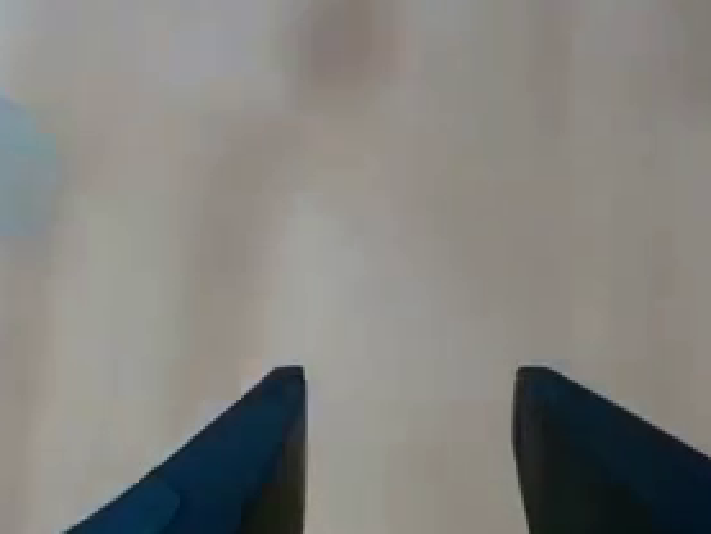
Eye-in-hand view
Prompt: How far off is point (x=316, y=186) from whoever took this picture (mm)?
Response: ~394 mm.

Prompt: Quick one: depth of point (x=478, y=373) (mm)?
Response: ~375 mm.

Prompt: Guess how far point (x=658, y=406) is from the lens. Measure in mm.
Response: ~370 mm.

